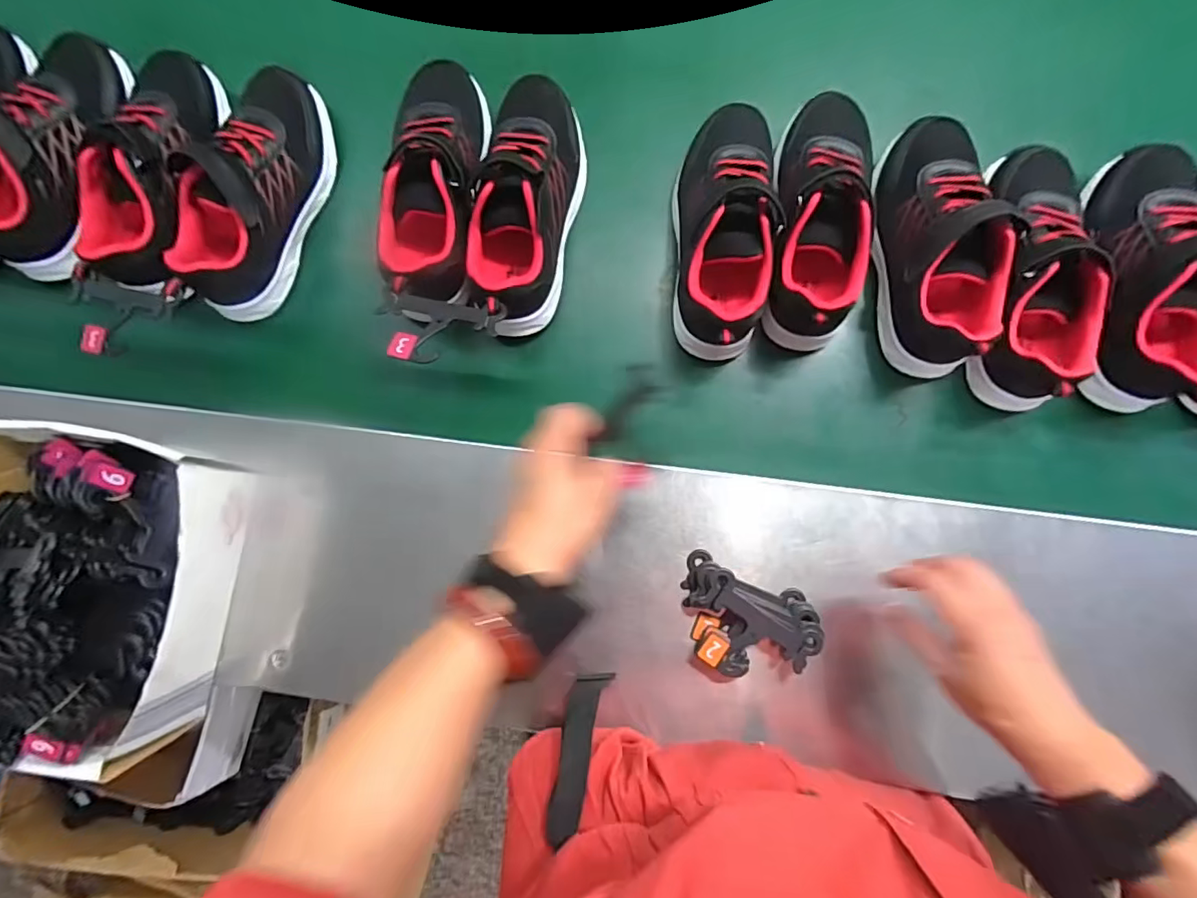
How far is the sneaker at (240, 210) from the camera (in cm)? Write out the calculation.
Opposite edges: (296, 74), (205, 303)
Actual size across the line of sight ≈ 23.1 cm
Apparent size = sqrt((296 - 205)^2 + (303 - 74)^2) = 246 px
Focal length ≈ 520 px
Distance = focal length * actual size / apparent size = 520 * 23.1 / 246 = 48.8 cm
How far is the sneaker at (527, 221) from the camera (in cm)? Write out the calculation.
Opposite edges: (554, 80), (496, 337)
Actual size across the line of sight ≈ 23.9 cm
Apparent size = sqrt((554 - 496)^2 + (337 - 80)^2) = 263 px
Distance = focal length * actual size / apparent size = 520 * 23.9 / 263 = 47.3 cm
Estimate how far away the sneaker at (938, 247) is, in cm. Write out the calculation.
Opposite edges: (945, 116), (937, 379)
Actual size across the line of sight ≈ 22.9 cm
Apparent size = sqrt((945 - 937)^2 + (379 - 116)^2) = 263 px
Distance = focal length * actual size / apparent size = 520 * 22.9 / 263 = 45.3 cm
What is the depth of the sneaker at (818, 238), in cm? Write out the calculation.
Opposite edges: (832, 91), (808, 353)
Actual size across the line of sight ≈ 23.3 cm
Apparent size = sqrt((832 - 808)^2 + (353 - 91)^2) = 263 px
Distance = focal length * actual size / apparent size = 520 * 23.3 / 263 = 46.1 cm
